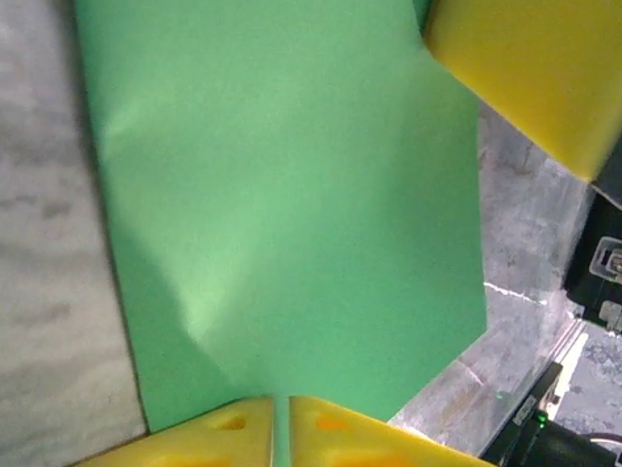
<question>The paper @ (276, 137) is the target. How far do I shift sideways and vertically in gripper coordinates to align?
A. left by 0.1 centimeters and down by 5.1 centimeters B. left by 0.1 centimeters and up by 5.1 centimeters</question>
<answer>B</answer>
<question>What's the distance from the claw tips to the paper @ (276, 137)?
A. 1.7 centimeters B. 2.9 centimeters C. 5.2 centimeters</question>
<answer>C</answer>
